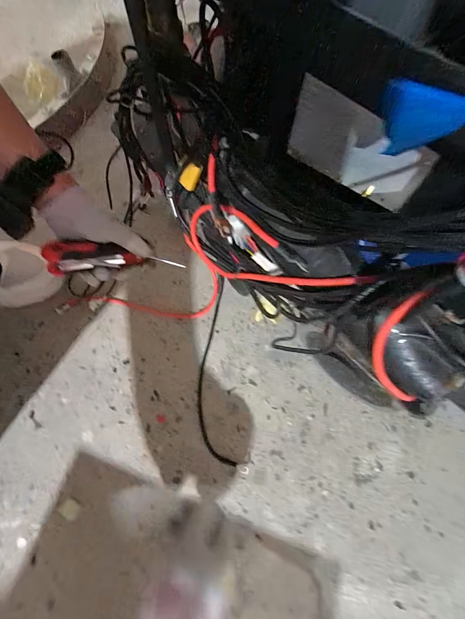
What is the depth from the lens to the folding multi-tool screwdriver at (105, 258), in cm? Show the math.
Edges: (46, 266), (185, 266)
True span across the line of sight ≈ 18.3 cm
Span in the image = 185 - 46 = 139 px
Focal length ≈ 300 px
Distance from the camera = focal length × true span / span in the image = 300 × 18.3 / 139 = 39.5 cm
